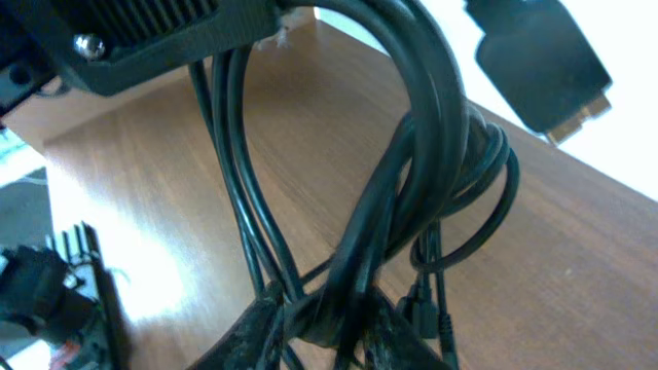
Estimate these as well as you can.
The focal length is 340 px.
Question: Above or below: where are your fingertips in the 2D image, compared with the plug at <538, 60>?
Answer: below

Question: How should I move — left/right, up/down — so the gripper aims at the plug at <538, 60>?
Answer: right 1.6 inches, then up 2.6 inches

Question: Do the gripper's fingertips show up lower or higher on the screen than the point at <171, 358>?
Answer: higher

